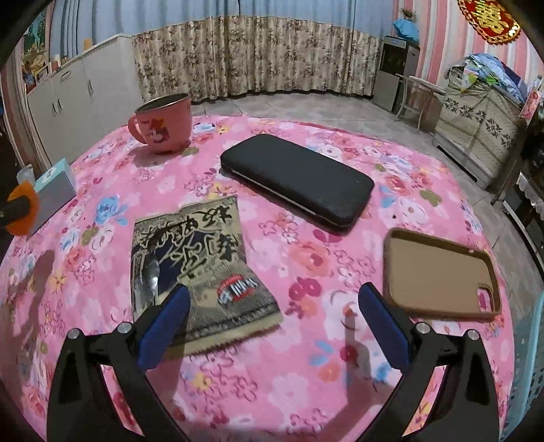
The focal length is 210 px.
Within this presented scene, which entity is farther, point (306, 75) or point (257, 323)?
point (306, 75)

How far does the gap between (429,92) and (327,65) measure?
1.244 meters

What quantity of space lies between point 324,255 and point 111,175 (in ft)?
0.940

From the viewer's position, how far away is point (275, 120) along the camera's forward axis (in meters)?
0.305

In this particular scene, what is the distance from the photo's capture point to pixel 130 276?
120mm

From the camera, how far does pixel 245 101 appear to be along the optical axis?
1.848 m

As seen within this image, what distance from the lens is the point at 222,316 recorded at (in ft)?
0.347

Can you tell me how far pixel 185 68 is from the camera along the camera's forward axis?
1505 millimetres

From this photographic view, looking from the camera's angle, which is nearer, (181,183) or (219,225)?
(219,225)

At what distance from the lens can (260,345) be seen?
0.354 feet

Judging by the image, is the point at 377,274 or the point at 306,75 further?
the point at 306,75

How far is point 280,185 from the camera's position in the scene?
0.183 metres

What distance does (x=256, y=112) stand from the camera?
63.65 inches

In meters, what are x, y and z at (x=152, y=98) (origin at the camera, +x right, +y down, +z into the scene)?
(-1.191, -1.232, 1.545)

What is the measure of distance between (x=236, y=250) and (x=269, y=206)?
6.4 cm

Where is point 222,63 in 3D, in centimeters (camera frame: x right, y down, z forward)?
(-49.2, -157.8, 157.9)

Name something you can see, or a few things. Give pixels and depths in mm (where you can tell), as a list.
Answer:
- light-blue plastic basket [527,367]
- brown phone case [439,272]: 135 mm
- dark empty snack wrapper [194,269]: 125 mm
- black case [299,180]: 186 mm

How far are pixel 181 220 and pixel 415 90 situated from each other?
2.757 meters
